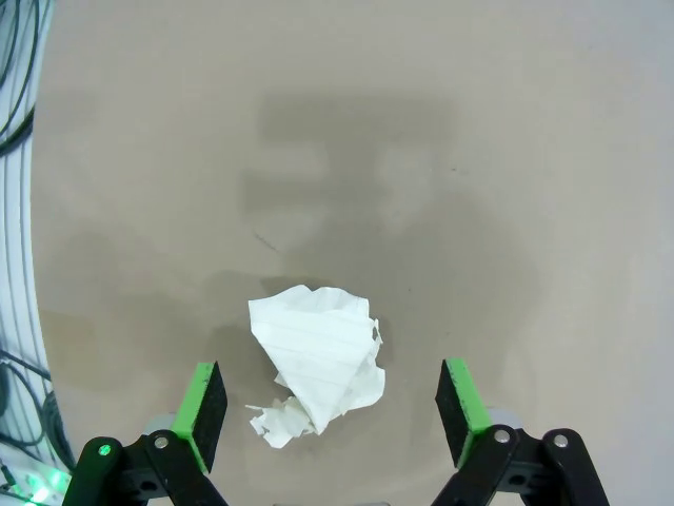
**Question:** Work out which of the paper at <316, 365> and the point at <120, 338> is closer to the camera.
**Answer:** The paper at <316, 365> is closer.

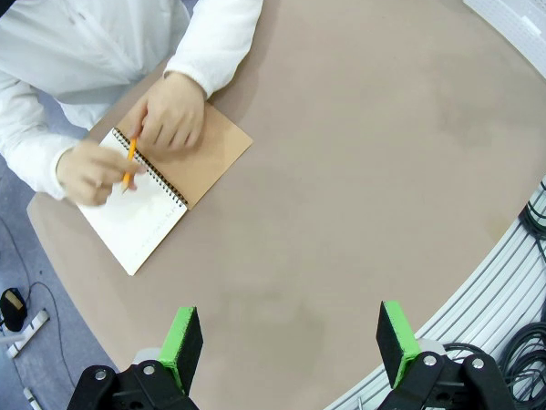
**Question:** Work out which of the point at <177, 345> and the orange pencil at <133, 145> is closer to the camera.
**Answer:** The point at <177, 345> is closer.

